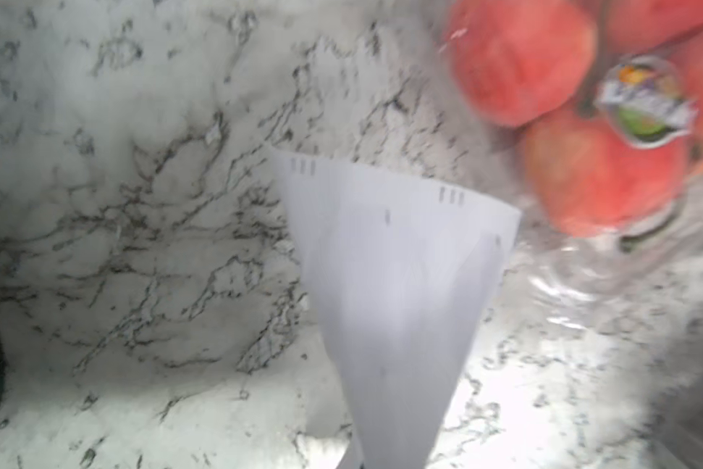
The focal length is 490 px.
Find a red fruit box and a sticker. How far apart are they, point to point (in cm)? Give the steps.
Red fruit box: at (617, 30), depth ≈ 12.5 cm
Sticker: at (641, 97), depth ≈ 12.1 cm
Offset across the image ≈ 1.7 cm
Depth offset = 12.5 − 12.1 = 0.4 cm
Straight-line distance = √(offset across the image² + depth offset²) = √(1.7² + 0.4²) = 1.7 cm
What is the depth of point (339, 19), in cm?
15.4
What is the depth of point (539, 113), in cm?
12.6
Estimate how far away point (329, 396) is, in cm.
15.6
